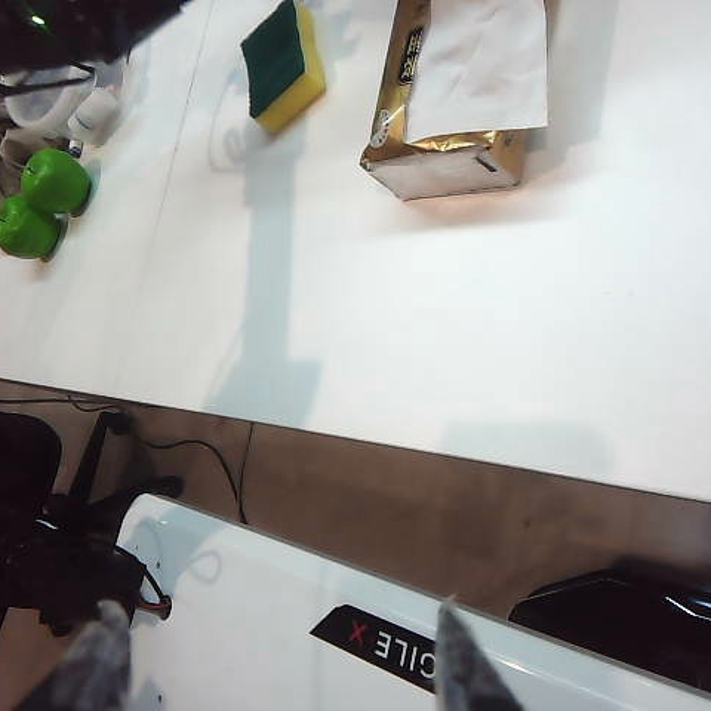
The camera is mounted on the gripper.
Camera view: the tissue pack at 454,163 left or right of the gripper?
[A] left
[B] right
-> B
Suppose you drive the end effector forward by 16cm. Would you still come up short of the tissue pack at 454,163?
[A] No
[B] Yes
-> B
